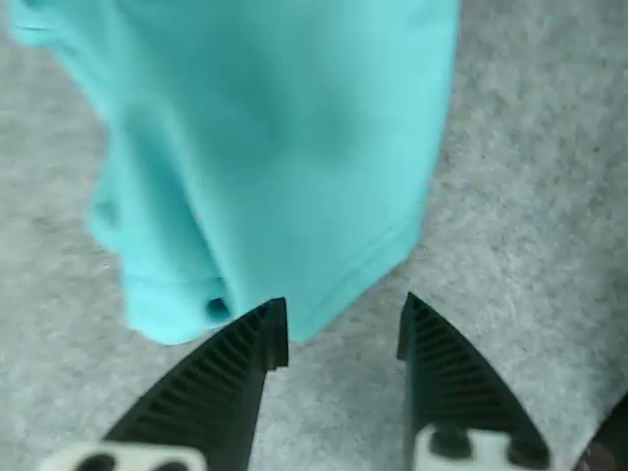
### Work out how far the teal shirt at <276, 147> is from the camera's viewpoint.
About 7.7 in.

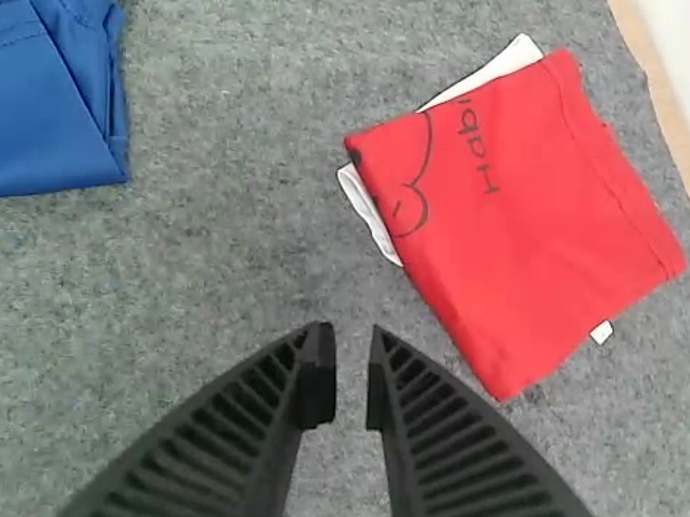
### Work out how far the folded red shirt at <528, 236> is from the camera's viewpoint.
About 13.2 in.

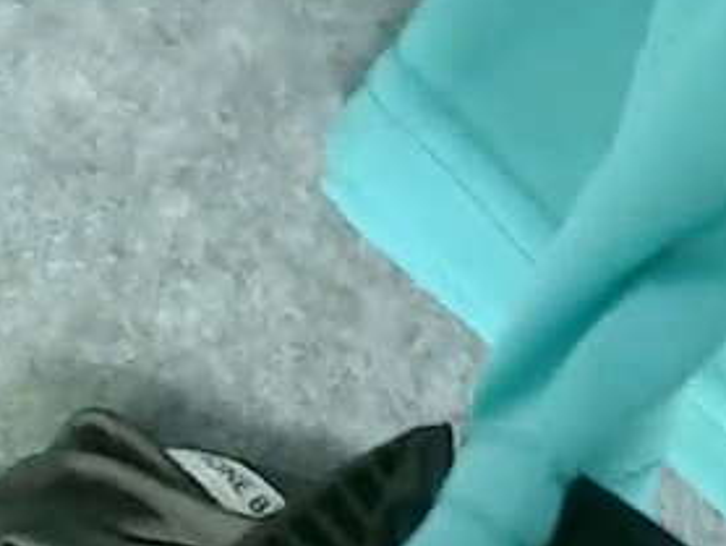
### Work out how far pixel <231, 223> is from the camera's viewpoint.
About 8.4 in.

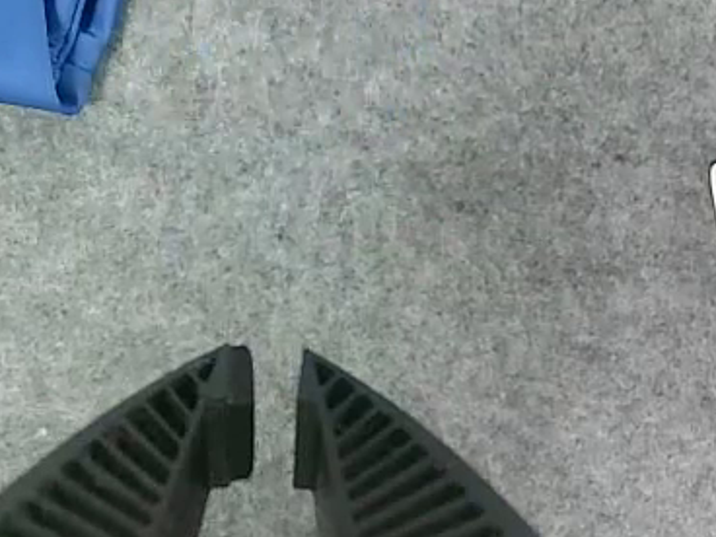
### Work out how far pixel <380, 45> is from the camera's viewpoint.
About 10.4 in.

